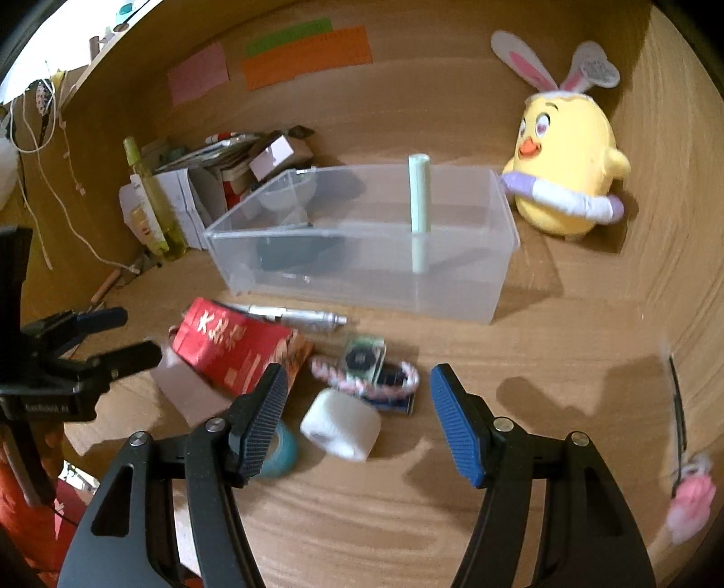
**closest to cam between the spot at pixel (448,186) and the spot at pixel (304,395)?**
The spot at pixel (304,395).

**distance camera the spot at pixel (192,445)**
Approximately 6.0 centimetres.

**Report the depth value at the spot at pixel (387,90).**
Approximately 31.4 centimetres.

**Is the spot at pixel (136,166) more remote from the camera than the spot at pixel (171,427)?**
Yes.

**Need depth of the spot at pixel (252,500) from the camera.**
Approximately 12.7 centimetres.

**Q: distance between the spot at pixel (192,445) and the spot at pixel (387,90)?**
Approximately 43.2 centimetres.

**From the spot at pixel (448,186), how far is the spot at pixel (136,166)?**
Approximately 42.8 centimetres.

